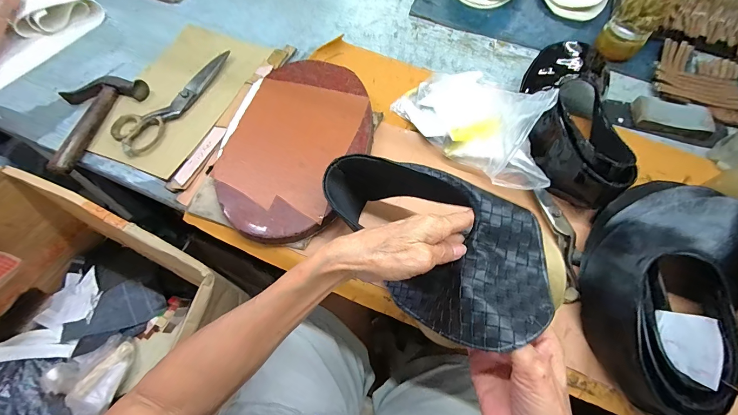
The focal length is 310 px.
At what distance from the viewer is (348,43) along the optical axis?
561 mm

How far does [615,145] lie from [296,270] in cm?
46.4

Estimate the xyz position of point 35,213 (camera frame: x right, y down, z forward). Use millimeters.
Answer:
(-517, 9, 484)

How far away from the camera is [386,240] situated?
237 mm

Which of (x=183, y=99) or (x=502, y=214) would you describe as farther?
(x=183, y=99)

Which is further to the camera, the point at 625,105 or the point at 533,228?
the point at 625,105

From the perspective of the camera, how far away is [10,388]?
1.455 ft

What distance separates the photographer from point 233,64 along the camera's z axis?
53.3 cm

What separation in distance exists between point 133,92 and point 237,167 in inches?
9.67

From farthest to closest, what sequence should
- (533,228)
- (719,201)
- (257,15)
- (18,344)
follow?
(257,15) → (18,344) → (719,201) → (533,228)

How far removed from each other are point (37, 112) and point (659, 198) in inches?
34.96

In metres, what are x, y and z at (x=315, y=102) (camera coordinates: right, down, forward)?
(-0.081, -0.159, 0.472)

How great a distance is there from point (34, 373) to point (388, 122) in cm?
64.6

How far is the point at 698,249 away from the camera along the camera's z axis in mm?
328

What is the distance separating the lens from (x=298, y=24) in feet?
1.96

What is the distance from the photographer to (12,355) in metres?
0.47

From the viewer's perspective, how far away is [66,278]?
0.55m

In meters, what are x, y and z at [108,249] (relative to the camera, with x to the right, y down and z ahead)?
(-0.485, 0.079, 0.580)

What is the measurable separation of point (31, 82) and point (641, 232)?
3.035ft

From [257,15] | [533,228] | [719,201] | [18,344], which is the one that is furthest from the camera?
[257,15]

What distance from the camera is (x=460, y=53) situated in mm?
566

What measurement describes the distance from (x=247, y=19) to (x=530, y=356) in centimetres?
71.6

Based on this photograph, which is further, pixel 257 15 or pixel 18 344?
pixel 257 15
